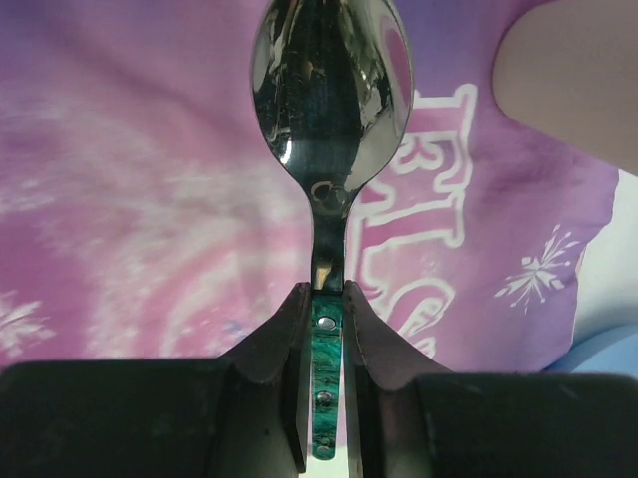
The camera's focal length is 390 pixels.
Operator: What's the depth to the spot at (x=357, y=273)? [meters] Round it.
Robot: The depth is 0.23 meters.
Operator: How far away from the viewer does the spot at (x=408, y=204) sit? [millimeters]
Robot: The depth is 222 millimeters.
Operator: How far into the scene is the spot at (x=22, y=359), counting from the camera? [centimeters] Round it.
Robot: It's roughly 20 centimeters from the lens.
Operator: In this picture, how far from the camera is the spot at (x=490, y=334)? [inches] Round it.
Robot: It's roughly 12 inches from the lens.
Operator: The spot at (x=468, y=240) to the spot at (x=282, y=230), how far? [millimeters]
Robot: Around 121 millimeters.
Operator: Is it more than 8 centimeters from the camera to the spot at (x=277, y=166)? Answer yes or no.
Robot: yes
